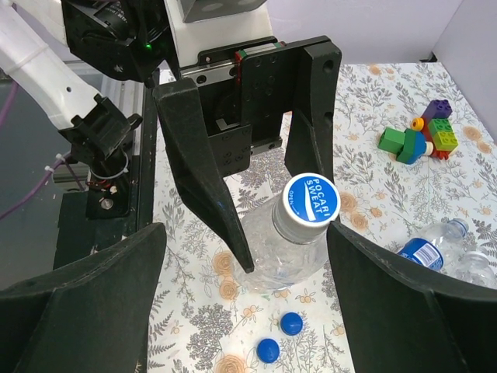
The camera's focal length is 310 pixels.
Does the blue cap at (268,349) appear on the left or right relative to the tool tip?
Right
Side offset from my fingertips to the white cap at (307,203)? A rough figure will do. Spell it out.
Right: thirty millimetres
